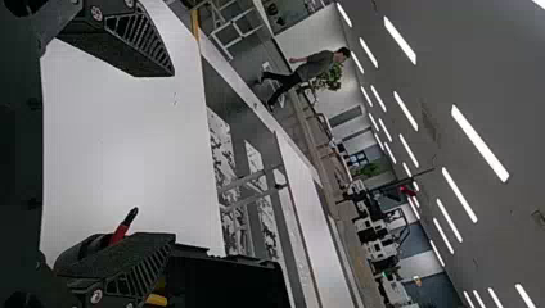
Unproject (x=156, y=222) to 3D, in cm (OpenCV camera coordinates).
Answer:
(-20.6, 12.0, 47.5)

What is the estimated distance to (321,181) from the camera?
22.774ft

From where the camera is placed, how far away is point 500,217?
429.7cm

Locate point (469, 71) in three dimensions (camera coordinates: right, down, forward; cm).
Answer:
(238.1, -101.0, 341.7)

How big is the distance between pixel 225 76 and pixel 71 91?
3317 millimetres

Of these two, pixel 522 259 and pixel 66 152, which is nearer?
pixel 66 152

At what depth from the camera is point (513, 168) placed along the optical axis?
336.2 cm

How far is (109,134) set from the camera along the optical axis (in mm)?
466

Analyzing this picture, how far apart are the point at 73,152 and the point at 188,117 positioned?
35.8 cm

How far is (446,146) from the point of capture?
5.341m

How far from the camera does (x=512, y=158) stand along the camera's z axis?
129.39 inches

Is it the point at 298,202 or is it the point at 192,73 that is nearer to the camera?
the point at 192,73

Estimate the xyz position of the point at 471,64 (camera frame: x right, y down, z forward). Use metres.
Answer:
(2.346, -1.067, 3.344)

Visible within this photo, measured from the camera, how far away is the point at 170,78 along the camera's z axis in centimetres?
73.2

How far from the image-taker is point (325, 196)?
21.727ft

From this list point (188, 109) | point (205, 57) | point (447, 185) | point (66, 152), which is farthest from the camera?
point (447, 185)

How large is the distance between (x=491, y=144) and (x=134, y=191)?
4.390m

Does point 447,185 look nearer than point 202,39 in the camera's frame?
No

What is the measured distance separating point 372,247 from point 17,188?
908.5 cm

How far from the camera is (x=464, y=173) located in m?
5.023

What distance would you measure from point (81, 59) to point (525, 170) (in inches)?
162.72

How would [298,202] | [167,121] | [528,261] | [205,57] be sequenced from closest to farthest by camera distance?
1. [167,121]
2. [298,202]
3. [205,57]
4. [528,261]

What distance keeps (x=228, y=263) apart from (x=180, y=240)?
0.587ft
